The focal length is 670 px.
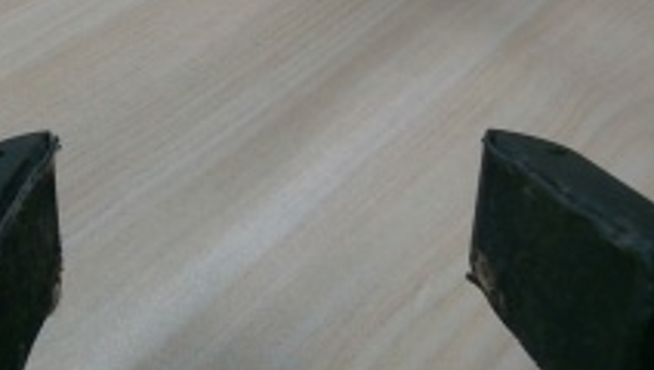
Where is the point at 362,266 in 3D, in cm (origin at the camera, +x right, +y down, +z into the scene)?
(0.7, 1.8, 15.6)

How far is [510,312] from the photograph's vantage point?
99 mm

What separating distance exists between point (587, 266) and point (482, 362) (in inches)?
2.88

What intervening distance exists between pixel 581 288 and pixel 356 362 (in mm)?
69

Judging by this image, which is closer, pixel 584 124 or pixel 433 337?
pixel 433 337

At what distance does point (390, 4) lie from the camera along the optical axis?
20.5 centimetres

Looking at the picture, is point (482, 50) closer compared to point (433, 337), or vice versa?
point (433, 337)

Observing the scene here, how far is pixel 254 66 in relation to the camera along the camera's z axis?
18.1 centimetres

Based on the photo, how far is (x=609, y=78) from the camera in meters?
0.203

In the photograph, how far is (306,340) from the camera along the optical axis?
0.471 ft

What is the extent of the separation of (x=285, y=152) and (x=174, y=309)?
0.049 metres

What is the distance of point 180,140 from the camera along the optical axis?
0.164 m

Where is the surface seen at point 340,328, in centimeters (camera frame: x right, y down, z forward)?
(0.2, 3.0, 14.7)

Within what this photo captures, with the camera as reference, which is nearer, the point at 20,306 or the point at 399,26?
the point at 20,306

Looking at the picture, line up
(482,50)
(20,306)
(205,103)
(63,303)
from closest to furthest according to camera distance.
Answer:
(20,306) → (63,303) → (205,103) → (482,50)

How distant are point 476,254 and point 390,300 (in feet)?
0.157

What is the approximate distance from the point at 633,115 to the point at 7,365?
0.573ft

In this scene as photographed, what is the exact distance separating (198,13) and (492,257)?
12.1cm

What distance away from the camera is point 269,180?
163 mm

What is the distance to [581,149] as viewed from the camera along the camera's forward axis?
0.186m

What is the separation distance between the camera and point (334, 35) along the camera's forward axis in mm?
193

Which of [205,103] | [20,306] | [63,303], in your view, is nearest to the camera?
[20,306]

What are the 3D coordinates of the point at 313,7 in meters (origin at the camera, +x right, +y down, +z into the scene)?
(-0.004, -0.053, 0.198)
